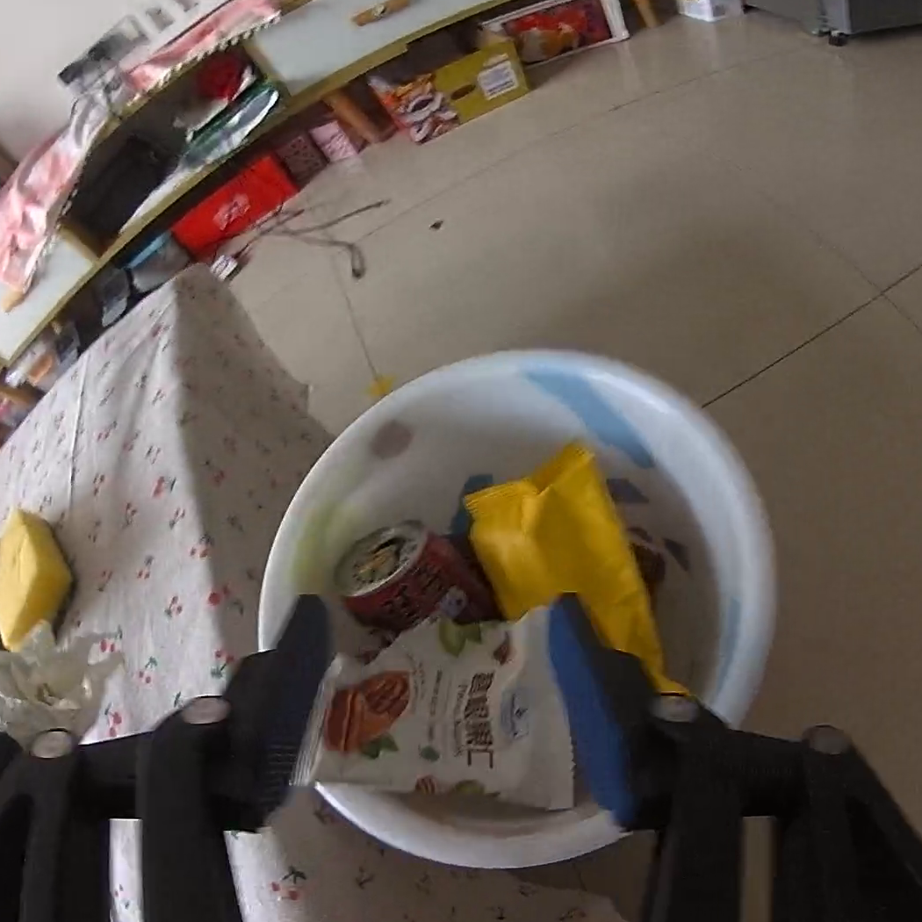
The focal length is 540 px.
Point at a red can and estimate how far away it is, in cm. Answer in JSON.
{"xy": [404, 574], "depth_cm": 20.9}
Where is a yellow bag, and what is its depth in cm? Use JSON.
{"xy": [546, 535], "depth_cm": 20.4}
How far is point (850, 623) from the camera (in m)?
0.35
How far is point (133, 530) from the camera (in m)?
0.26
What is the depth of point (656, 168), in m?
0.67
